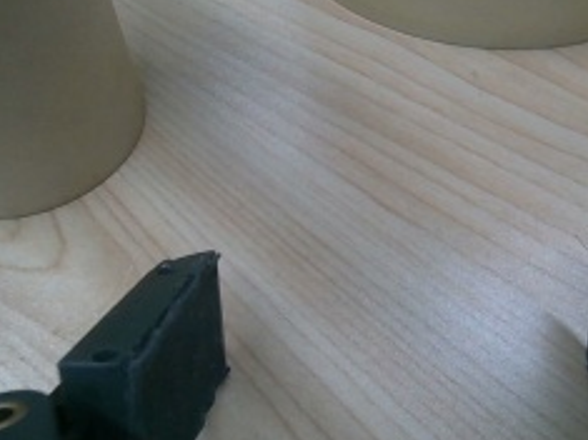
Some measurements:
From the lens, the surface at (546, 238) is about 11cm away.
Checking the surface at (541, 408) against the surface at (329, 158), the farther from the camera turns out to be the surface at (329, 158).
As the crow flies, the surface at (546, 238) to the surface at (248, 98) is 8cm.
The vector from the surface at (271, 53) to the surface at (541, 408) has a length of 11cm.
